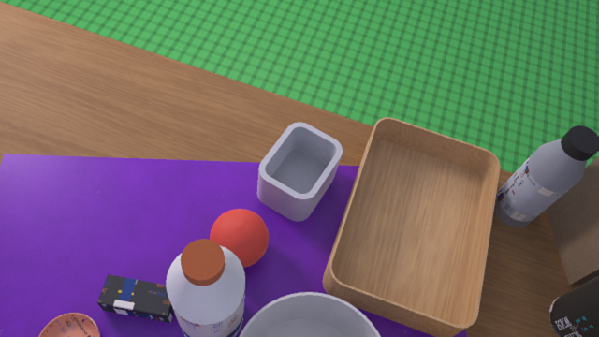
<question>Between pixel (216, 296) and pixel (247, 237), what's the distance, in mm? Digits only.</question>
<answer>103</answer>
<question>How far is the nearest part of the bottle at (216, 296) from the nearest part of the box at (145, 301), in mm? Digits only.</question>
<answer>5</answer>
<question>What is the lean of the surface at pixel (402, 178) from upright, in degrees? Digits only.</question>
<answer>90</answer>
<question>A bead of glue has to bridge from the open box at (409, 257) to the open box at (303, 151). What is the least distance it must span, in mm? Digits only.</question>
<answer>23</answer>
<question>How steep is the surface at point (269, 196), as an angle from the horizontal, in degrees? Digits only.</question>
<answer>90</answer>
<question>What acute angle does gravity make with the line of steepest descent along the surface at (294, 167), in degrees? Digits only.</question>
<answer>90</answer>
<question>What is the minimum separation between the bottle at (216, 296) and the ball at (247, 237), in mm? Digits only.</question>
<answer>13</answer>
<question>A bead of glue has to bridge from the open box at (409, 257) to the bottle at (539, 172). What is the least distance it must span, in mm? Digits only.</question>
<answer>12</answer>
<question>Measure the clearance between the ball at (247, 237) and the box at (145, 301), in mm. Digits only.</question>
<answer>45</answer>
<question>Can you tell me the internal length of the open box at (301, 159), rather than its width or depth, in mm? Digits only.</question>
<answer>71</answer>
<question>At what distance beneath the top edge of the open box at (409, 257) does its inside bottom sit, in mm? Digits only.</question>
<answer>42</answer>
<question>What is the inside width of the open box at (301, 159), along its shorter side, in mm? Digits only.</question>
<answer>52</answer>
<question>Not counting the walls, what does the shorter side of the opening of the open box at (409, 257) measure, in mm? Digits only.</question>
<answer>138</answer>
